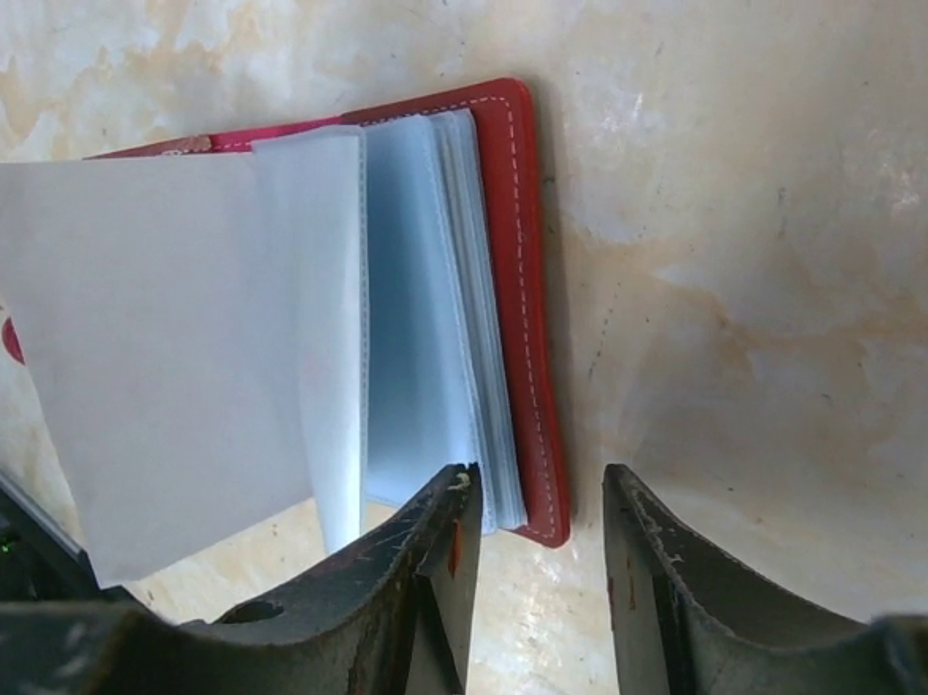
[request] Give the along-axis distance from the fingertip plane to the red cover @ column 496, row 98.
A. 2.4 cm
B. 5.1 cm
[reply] B
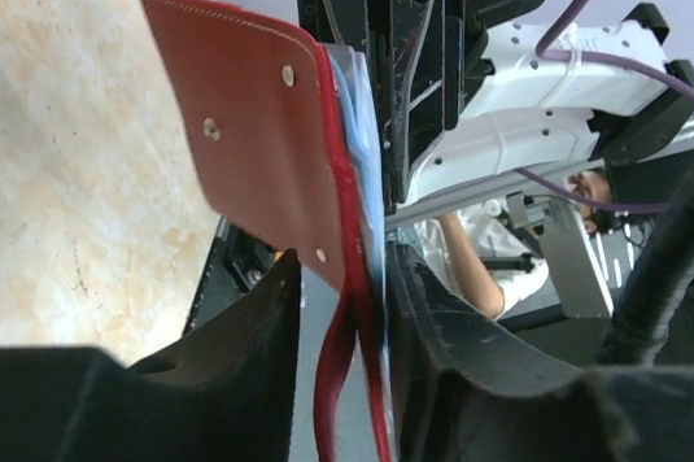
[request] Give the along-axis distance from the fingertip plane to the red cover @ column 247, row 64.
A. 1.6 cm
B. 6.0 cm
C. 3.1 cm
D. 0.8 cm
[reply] C
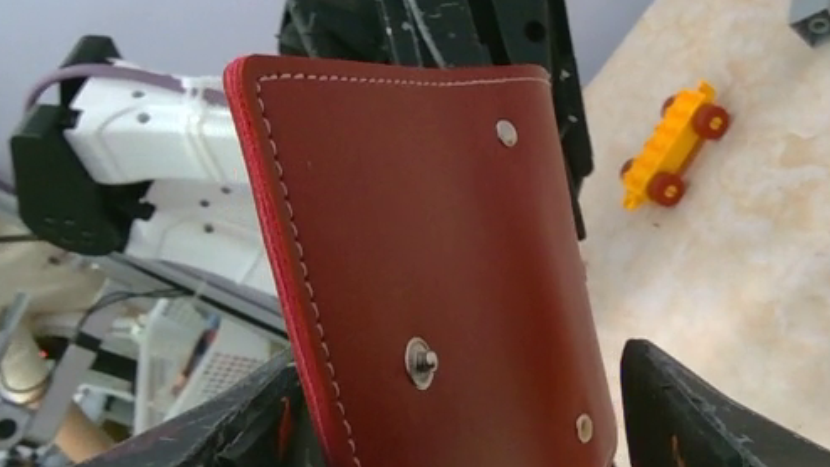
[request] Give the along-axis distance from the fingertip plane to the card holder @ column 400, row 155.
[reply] 1.0 cm
